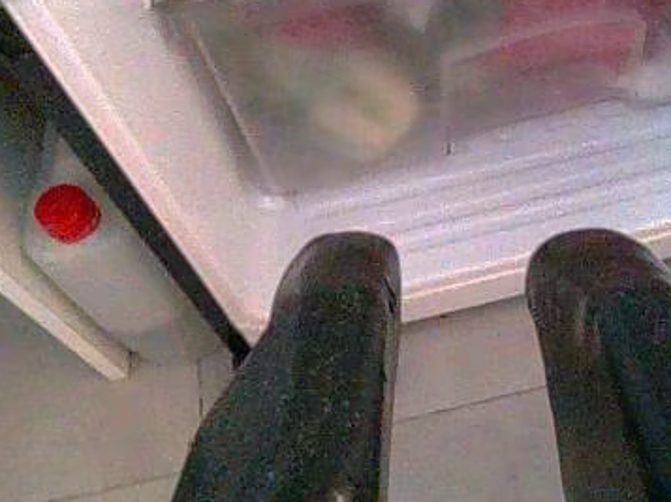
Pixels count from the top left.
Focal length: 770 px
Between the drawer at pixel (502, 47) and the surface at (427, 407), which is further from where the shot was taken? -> The surface at (427, 407)
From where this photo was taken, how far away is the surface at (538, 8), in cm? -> 53.9 centimetres
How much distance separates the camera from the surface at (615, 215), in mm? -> 623 millimetres
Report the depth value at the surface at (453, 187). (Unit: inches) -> 26.3 inches
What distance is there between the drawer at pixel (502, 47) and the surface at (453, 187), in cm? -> 14.4 centimetres
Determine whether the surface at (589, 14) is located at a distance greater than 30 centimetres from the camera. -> Yes
